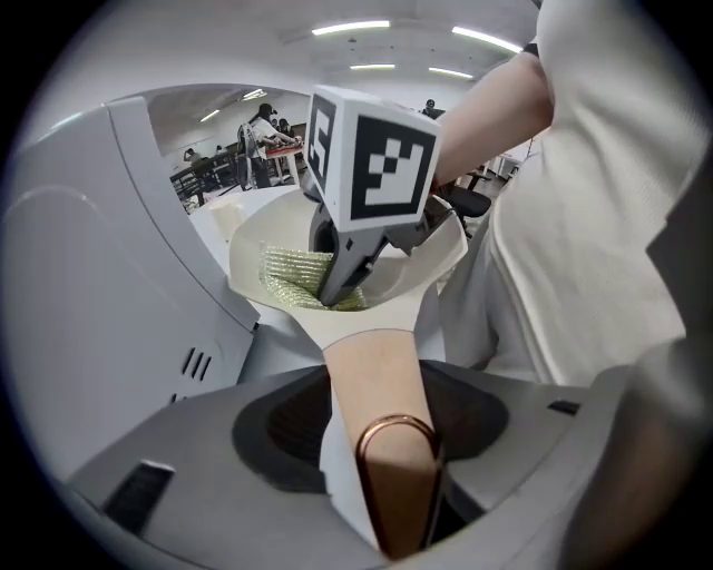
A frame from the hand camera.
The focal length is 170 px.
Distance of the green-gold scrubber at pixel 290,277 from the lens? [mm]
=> 168mm
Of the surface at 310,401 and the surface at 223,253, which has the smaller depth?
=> the surface at 310,401
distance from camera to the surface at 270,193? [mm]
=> 545mm
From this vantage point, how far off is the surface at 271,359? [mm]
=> 169mm
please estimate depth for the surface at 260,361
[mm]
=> 166mm
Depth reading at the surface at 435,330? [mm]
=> 188mm
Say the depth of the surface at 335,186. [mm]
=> 77mm
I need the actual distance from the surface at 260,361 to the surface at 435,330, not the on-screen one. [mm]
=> 210mm
